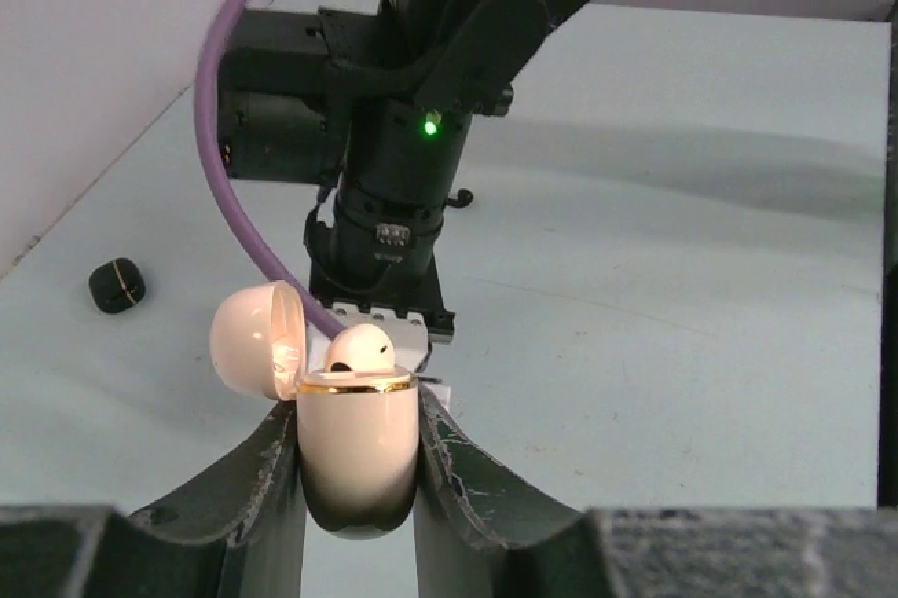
[request] Which way should the end effector shift to line up with the lid near x=259, y=323, left or right?
[reply] Left
[request] Straight-line distance, gripper fingertips to the pale beige charging case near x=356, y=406?
[reply] 0.051 meters
[request] Straight-line distance, gripper fingertips to the earbud near x=360, y=351?
[reply] 0.027 meters
[request] Depth of the lid near x=259, y=323 from the viewer?
[reply] 0.103 meters
